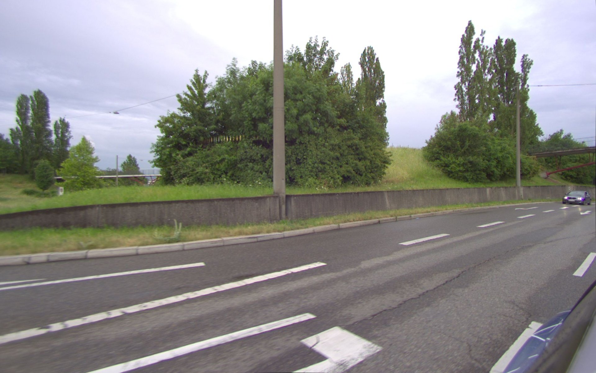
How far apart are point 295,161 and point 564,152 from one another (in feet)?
152

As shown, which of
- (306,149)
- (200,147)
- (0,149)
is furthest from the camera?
(0,149)

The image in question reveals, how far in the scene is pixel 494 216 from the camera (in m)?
15.5

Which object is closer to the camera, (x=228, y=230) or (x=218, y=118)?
(x=228, y=230)

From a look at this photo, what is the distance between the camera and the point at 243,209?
10287 mm

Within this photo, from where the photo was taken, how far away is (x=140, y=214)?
9103 mm

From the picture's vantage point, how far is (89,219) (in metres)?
8.95

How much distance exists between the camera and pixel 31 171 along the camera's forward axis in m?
77.8

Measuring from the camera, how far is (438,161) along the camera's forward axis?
2693cm

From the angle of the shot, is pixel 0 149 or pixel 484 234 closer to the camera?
pixel 484 234

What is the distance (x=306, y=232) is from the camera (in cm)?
1004

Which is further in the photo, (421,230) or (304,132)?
(304,132)

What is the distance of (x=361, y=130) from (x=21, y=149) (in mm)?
95274

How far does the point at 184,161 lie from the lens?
17.6m

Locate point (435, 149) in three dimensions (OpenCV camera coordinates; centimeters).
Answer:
(1308, -294, 2854)

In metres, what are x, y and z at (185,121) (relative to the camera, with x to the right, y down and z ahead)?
(-6.21, -3.36, 17.58)

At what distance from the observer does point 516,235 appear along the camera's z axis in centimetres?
972

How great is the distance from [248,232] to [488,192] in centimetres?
2412

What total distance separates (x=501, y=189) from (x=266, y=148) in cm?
2309

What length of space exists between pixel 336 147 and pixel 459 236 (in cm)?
852

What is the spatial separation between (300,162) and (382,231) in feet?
22.5

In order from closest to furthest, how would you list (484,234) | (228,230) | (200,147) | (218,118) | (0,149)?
(228,230) < (484,234) < (218,118) < (200,147) < (0,149)

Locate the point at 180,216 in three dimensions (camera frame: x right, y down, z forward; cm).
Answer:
(-346, 99, 939)
